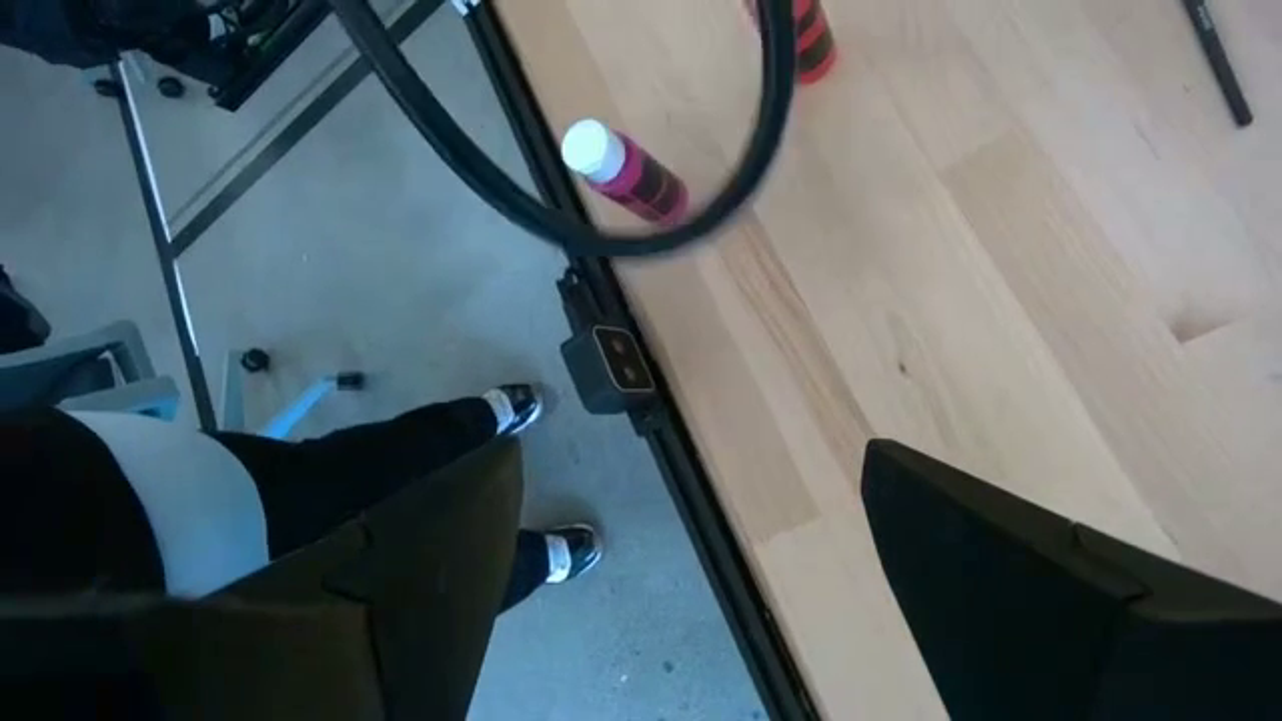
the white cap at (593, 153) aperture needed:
3.3 cm.
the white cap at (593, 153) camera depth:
32.7 cm.
